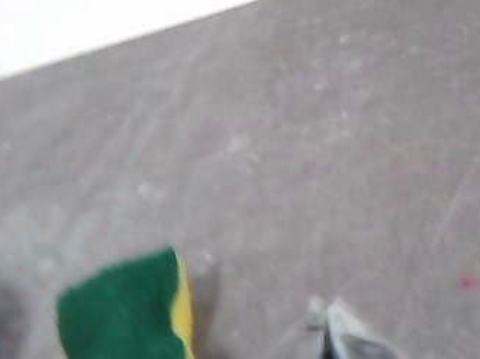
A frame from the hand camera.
State whether the cloth located at (129, 349) appears left or right of the gripper. left
Homework: in the wrist camera image, how far above or below the gripper axis is the cloth located at (129, 349)? (in inches) Leave out the unit. Positive means up. -3.9
How far ahead along the tool axis is the cloth located at (129, 349) from the TCP? (in inches) Leave out the unit. 5.3
